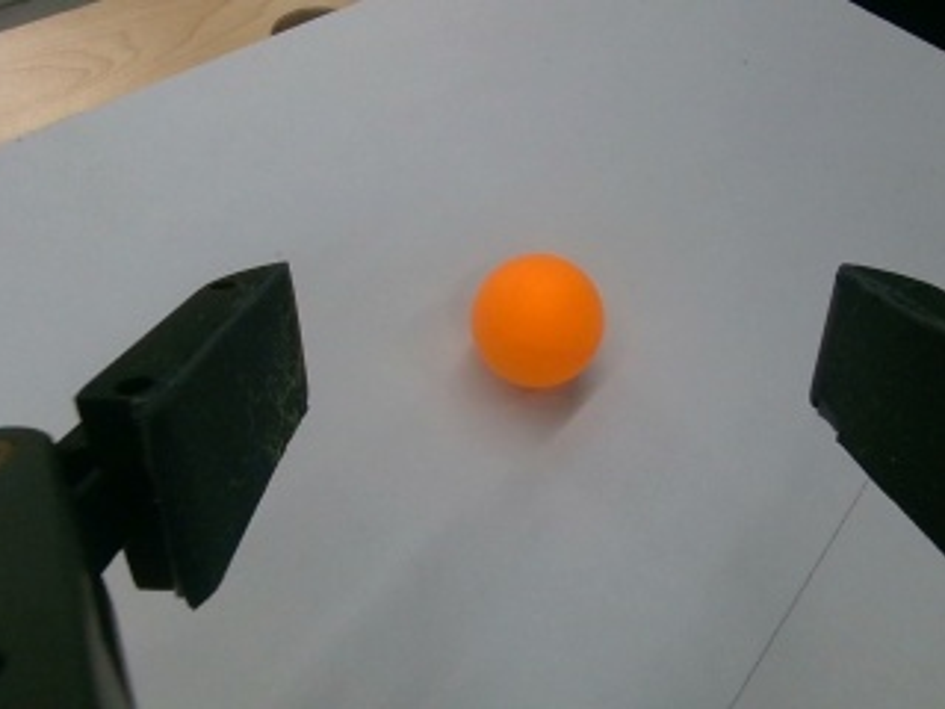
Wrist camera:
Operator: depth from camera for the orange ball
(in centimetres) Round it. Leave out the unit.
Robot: 18
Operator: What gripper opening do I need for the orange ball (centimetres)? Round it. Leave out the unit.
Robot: 4
